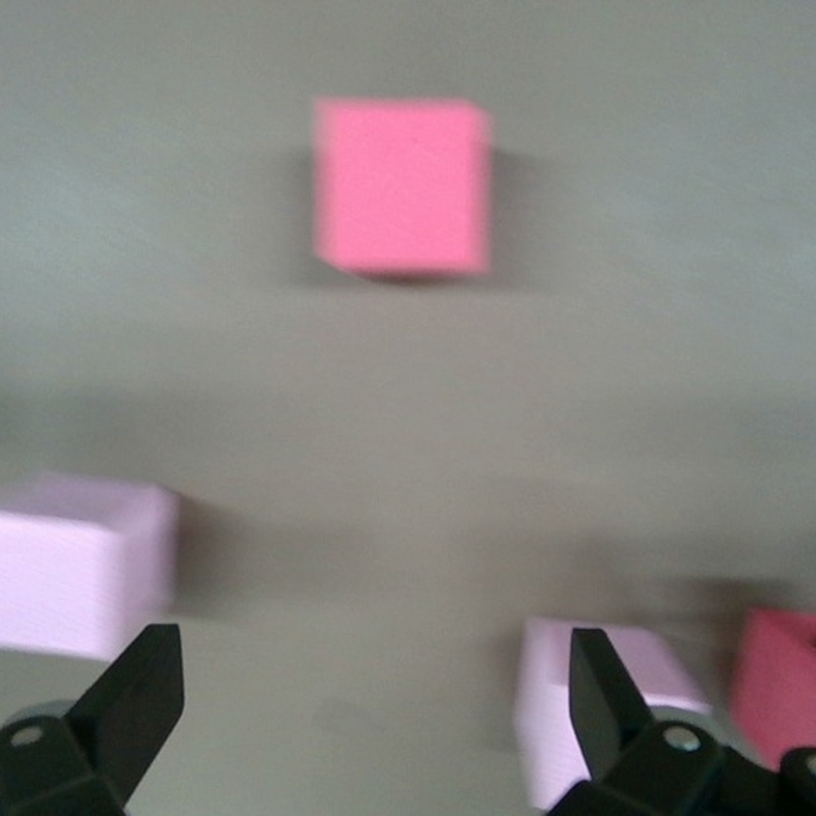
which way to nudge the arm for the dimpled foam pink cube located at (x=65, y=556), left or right Left.
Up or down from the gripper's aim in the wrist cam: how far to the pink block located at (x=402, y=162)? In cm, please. Up 14.9cm.
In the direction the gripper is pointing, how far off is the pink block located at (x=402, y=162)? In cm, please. 9.6cm.
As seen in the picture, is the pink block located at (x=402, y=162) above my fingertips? Yes.
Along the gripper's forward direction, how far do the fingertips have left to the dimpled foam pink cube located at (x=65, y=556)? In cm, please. 10.7cm.
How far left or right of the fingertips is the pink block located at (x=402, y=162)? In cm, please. Right 0.5cm.
